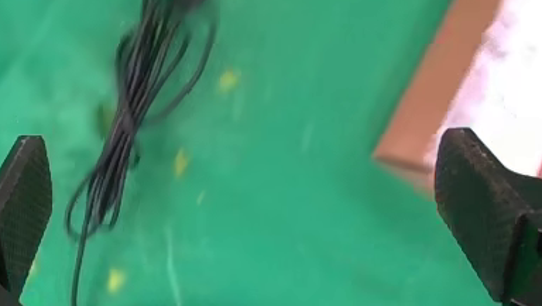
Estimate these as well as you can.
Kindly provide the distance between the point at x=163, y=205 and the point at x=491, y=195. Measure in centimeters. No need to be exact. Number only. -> 26
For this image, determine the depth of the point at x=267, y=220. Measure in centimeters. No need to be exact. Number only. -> 40
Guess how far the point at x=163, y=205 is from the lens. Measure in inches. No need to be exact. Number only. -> 14
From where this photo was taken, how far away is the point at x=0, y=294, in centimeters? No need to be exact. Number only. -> 9
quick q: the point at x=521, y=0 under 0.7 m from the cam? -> yep
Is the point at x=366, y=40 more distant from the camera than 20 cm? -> yep
